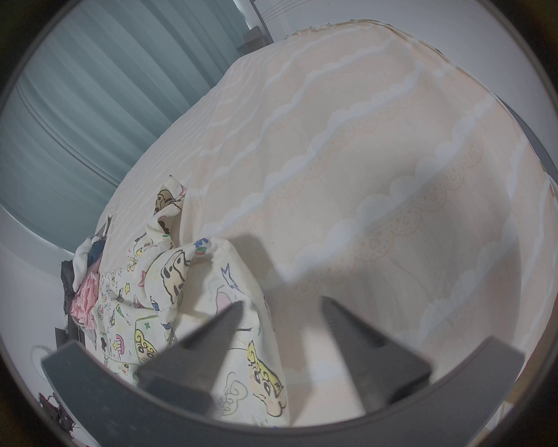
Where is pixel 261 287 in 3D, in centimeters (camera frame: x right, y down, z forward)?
(-1.4, 5.1, 11.3)

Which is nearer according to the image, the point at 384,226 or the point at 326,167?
the point at 384,226

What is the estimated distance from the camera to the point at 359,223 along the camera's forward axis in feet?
0.299

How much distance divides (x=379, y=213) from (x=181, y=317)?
20.4 centimetres

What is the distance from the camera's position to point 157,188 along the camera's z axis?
30.9cm

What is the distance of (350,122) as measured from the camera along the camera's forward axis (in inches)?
4.27

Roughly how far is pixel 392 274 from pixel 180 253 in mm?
159

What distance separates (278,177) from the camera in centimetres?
13.9

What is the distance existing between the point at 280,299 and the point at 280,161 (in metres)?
0.122

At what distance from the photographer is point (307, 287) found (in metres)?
0.099

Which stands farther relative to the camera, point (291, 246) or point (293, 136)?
point (293, 136)

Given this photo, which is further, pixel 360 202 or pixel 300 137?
pixel 300 137

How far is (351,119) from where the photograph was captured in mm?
108

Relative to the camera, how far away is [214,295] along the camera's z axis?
130 millimetres

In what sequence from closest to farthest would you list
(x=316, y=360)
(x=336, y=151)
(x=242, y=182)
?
(x=316, y=360) → (x=336, y=151) → (x=242, y=182)

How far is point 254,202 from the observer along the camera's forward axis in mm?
148

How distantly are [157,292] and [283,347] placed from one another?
12.5 cm

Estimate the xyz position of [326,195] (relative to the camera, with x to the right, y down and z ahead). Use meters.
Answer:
(0.036, -0.021, 0.109)

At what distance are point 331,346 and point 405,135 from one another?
16.4cm

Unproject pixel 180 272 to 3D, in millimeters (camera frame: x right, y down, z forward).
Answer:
(-84, 42, 112)

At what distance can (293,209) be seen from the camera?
0.401 ft

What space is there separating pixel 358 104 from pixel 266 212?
13.5 cm

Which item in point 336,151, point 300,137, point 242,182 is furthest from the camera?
point 242,182
